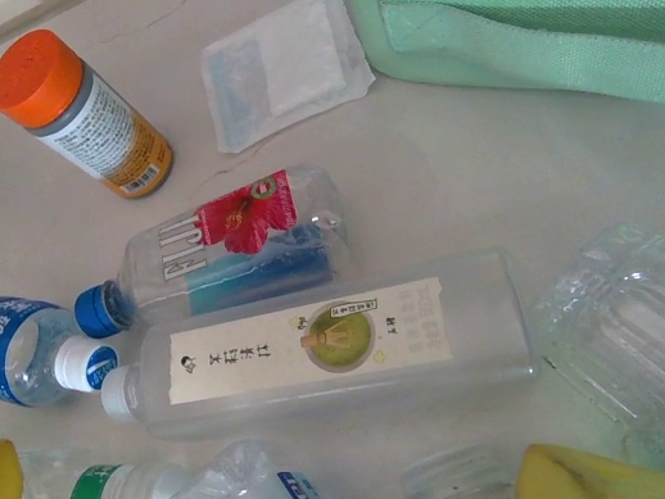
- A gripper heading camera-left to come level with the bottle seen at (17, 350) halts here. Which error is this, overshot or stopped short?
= stopped short
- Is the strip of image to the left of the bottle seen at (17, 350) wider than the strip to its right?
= no
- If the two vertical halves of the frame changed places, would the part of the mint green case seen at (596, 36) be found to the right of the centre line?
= no
